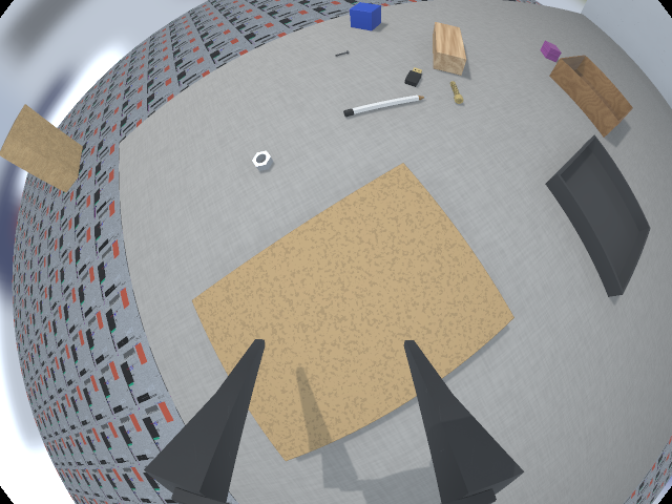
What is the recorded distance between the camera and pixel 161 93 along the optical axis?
4.943 feet

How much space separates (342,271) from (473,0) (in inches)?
29.67

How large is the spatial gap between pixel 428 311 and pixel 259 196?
20.0cm

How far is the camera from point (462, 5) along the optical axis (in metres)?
0.34

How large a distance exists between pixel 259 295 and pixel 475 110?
333 mm

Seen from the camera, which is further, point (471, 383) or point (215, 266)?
point (215, 266)

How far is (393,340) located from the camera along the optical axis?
0.621ft

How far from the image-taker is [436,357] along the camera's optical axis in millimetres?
182

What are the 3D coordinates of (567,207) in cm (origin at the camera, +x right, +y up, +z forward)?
(27.4, 5.3, 21.0)

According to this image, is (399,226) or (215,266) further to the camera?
(215,266)

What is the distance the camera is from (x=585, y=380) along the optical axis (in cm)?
16.9

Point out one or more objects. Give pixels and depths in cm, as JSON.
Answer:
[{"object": "pencil", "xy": [382, 105], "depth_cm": 26.5}, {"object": "tray", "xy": [603, 213], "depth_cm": 20.6}, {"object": "plug", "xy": [414, 77], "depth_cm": 27.2}, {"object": "box", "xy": [352, 312], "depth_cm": 19.8}, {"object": "block", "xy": [448, 48], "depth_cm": 25.1}, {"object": "bolt", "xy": [456, 93], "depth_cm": 25.9}]

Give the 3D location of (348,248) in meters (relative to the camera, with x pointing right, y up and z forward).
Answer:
(0.010, 0.003, 0.210)

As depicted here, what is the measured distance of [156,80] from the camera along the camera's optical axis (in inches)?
62.84

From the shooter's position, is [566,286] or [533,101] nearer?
[566,286]

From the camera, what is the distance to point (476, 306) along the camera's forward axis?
187 millimetres

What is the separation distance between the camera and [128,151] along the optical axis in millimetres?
317

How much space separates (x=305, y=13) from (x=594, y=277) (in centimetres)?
264.7
